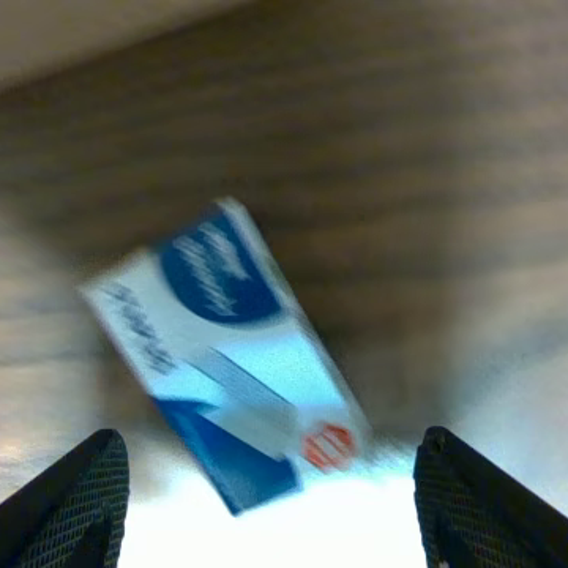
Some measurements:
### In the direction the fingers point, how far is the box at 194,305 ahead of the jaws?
About 6 millimeters

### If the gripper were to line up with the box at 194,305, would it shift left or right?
Left

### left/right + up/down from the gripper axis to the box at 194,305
Left 12 millimeters, up 31 millimeters

